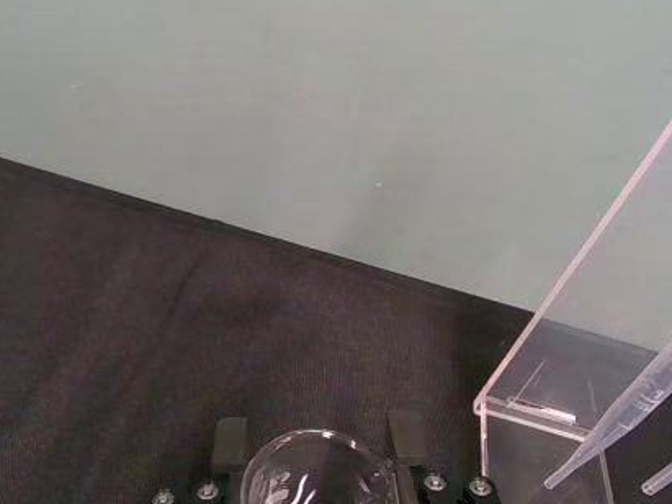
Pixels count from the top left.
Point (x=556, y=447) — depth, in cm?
24.4
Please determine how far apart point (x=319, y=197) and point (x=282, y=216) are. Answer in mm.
50
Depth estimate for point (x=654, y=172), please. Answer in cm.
17.9
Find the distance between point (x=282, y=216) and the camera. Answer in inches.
25.5
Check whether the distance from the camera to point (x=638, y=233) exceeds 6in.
yes
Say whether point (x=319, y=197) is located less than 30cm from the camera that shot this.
no
